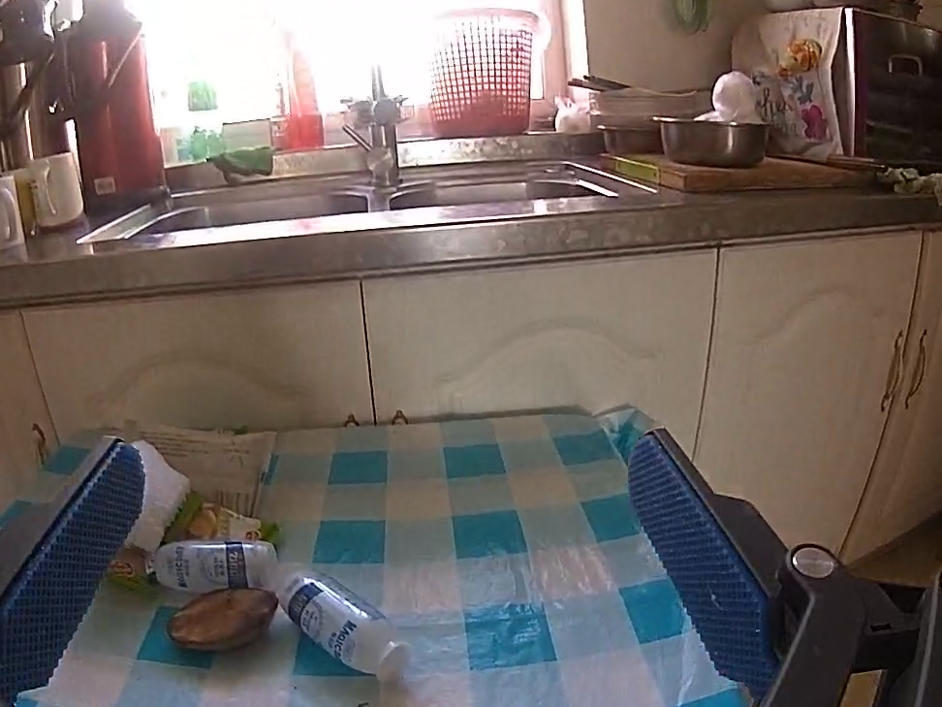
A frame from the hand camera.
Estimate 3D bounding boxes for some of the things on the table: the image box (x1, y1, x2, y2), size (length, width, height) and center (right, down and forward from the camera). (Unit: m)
- white plastic bottle: [276, 570, 410, 681], [0.093, 0.033, 0.041], [-0.077, 0.181, 0.347] m
- brown oval object: [167, 588, 278, 652], [0.072, 0.043, 0.026], [-0.156, 0.190, 0.350] m

